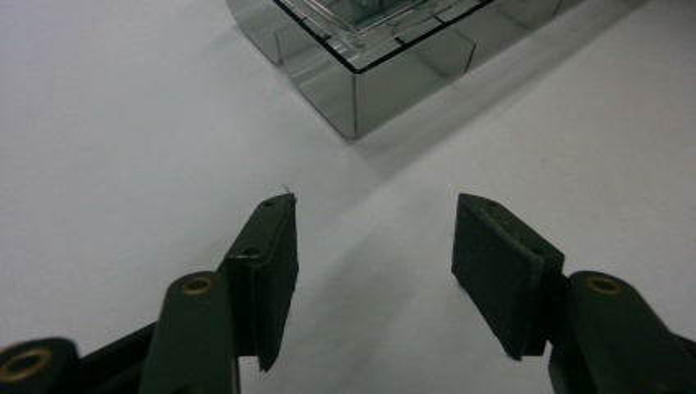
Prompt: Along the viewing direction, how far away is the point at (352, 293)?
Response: 12.2 cm

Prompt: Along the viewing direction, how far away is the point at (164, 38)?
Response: 19.8 cm

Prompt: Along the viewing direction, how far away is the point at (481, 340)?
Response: 11.3 cm

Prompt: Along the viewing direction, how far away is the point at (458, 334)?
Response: 11.4 cm

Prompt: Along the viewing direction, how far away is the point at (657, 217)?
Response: 13.1 cm

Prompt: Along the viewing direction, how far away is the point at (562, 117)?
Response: 15.7 cm

